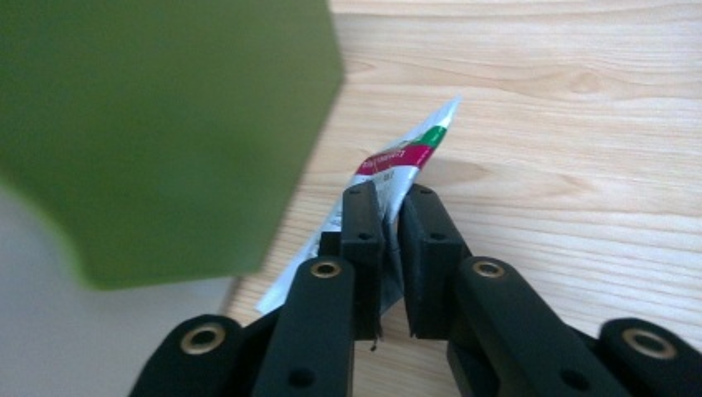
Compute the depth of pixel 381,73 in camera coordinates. Looks like 7.8in.
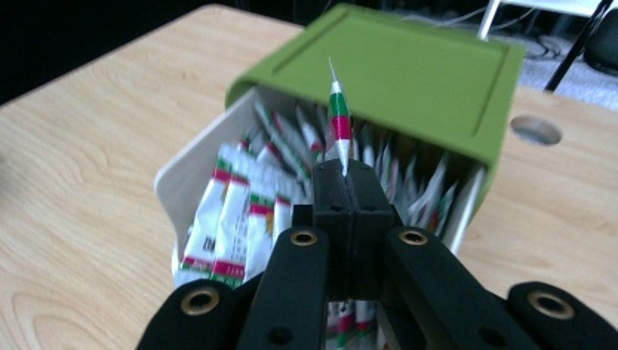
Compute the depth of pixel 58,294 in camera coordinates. Looks like 9.3in.
